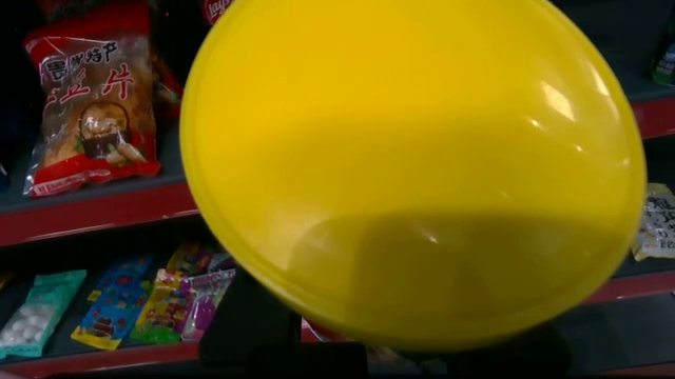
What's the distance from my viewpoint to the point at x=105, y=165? 431 mm
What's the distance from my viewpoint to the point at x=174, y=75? 564 mm
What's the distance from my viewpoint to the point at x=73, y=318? 809 mm
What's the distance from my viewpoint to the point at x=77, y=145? 436 mm
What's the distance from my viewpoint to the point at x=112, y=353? 735 mm
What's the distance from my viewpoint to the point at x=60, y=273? 891 mm
